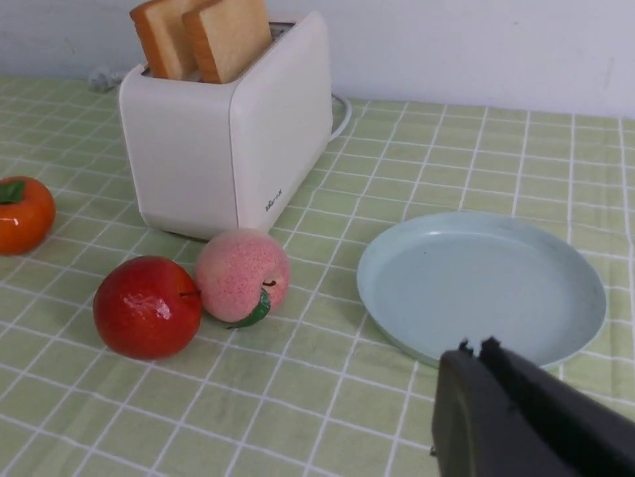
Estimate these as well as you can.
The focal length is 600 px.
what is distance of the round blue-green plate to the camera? 50.5 centimeters
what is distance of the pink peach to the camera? 45.8 centimeters
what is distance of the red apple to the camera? 43.9 centimeters
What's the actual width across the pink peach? 7.6 centimeters
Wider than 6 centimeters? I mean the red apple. yes
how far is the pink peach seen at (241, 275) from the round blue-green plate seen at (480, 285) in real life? 20.6 centimeters
